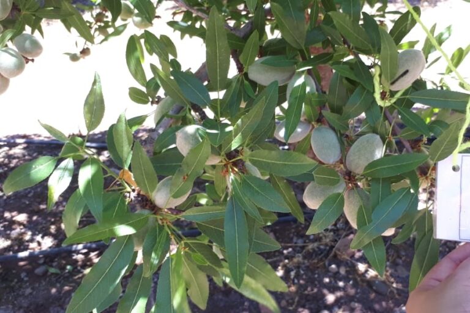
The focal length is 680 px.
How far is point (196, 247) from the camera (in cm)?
54.4
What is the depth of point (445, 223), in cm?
48.5
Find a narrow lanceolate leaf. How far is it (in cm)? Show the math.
Pixel: (236, 240)
Edge pixels: (232, 197), (238, 286)
Size in the image = √((238 - 232)² + (286 - 197)²) = 89 px
Physical size ≈ 6.3 cm
Distance = focal length · physical size / size in the image = 680 · 6.3 / 89 = 48.1 cm
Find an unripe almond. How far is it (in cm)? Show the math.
Pixel: (269, 73)
Edge pixels: (248, 71), (293, 75)
Size in the image = √((293 - 248)² + (75 - 71)²) = 45 px
Physical size ≈ 3.8 cm
Distance = focal length · physical size / size in the image = 680 · 3.8 / 45 = 57.4 cm
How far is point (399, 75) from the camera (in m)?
0.513
